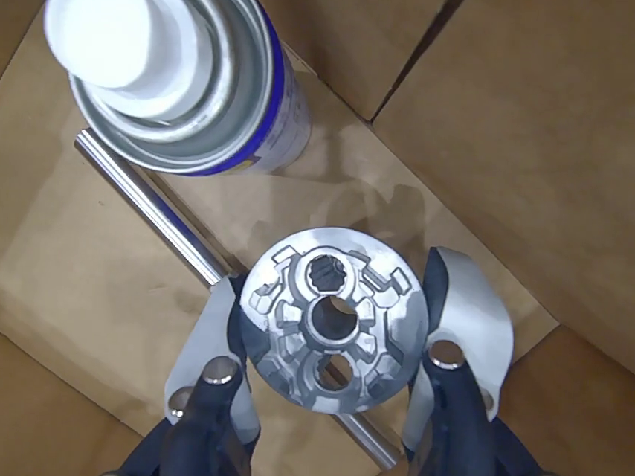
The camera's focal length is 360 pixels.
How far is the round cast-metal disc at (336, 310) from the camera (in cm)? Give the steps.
Physical span ≈ 5.4 cm
Edges: (302, 406), (364, 234)
Span in pixels = √((364 − 302)² + (406 − 234)²) = 183 px
Distance = focal length × physical span ÷ span in pixels = 360 × 5.4 ÷ 183 = 10.6 cm
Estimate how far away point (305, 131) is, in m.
0.151
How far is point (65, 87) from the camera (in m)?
0.161
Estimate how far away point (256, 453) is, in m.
0.216
